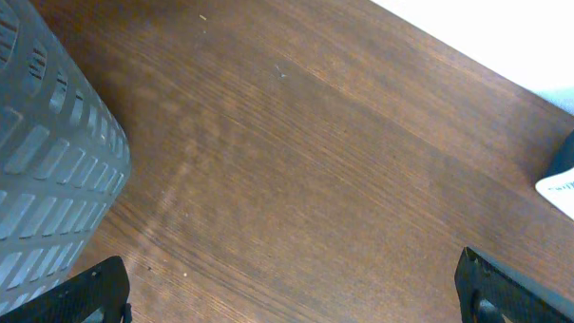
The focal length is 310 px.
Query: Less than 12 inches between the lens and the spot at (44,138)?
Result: Yes.
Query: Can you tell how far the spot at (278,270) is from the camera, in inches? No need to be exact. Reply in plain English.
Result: Depth: 13 inches.
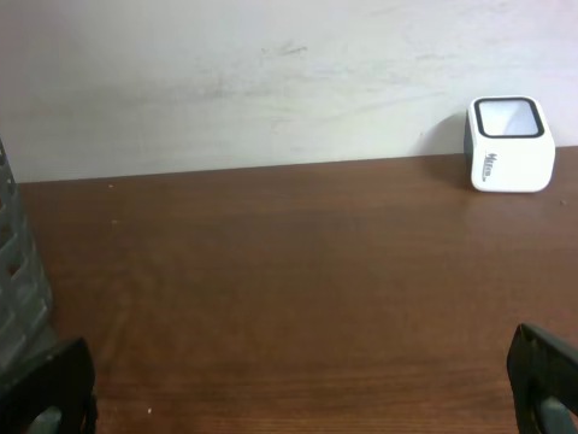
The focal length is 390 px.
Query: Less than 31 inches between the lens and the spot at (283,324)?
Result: Yes.
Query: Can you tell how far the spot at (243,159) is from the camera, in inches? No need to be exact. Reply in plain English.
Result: Depth: 25 inches.
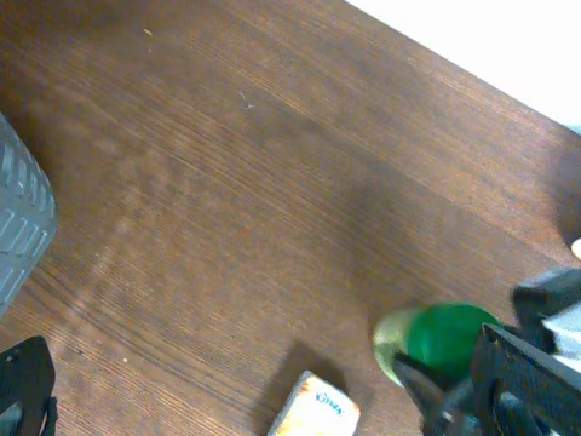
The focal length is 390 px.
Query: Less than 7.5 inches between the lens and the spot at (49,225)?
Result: No.
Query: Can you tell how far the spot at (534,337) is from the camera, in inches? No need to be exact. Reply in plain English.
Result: Depth: 8 inches.
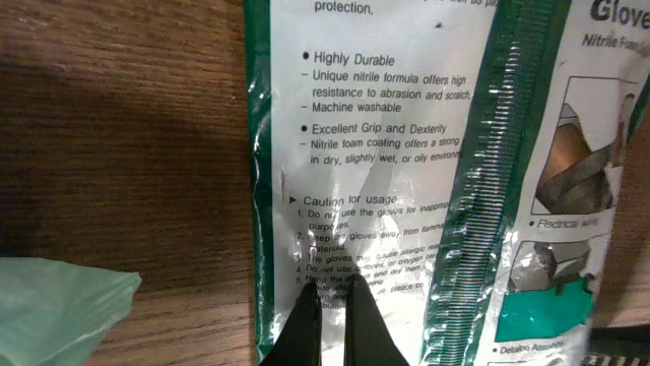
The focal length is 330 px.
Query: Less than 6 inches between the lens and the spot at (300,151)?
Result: Yes.
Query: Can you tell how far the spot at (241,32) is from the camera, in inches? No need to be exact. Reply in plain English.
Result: Depth: 3 inches.
